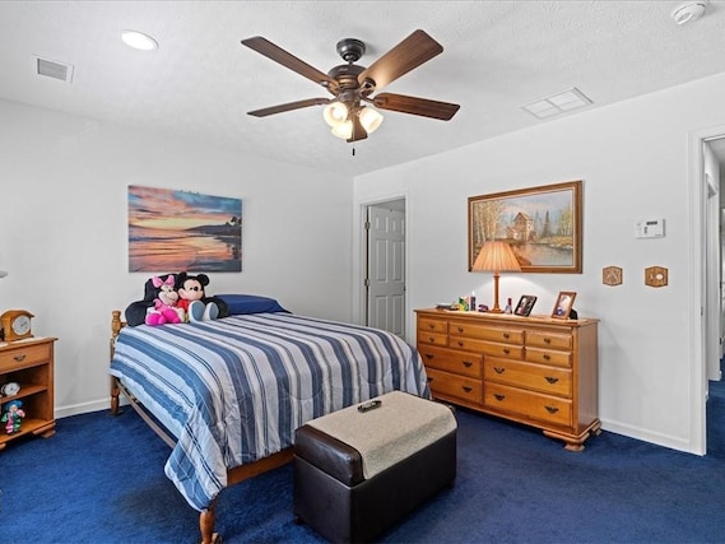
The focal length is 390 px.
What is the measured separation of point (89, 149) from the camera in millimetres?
3330

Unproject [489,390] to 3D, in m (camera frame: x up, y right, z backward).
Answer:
(-0.95, 1.03, -3.10)

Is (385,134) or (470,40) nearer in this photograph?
(470,40)

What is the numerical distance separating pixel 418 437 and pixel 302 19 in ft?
7.07

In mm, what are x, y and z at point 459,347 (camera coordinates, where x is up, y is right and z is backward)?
(-648, 837, -3321)

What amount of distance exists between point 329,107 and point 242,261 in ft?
8.08

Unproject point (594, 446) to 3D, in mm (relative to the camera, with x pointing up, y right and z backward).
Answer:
(-1219, 1621, -2676)

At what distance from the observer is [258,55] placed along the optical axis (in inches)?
88.4

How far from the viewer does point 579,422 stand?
8.73 feet

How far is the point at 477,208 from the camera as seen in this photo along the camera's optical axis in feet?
12.4

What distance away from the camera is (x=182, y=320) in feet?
10.6

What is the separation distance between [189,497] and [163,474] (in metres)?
0.82

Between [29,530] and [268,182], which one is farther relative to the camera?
[268,182]

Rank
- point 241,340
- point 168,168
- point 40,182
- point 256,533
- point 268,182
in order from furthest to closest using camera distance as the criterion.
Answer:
point 268,182, point 168,168, point 40,182, point 241,340, point 256,533

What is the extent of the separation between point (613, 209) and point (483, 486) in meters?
2.21

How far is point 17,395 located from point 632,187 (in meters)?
4.60

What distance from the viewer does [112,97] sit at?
9.41 ft

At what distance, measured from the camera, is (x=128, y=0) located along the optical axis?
1.82m

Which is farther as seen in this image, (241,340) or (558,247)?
(558,247)

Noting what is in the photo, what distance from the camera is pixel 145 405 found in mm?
2400

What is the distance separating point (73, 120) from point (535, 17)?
139 inches

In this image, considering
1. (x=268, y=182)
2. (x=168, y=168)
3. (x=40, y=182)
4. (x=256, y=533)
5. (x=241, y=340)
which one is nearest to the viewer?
(x=256, y=533)

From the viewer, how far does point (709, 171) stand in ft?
11.0
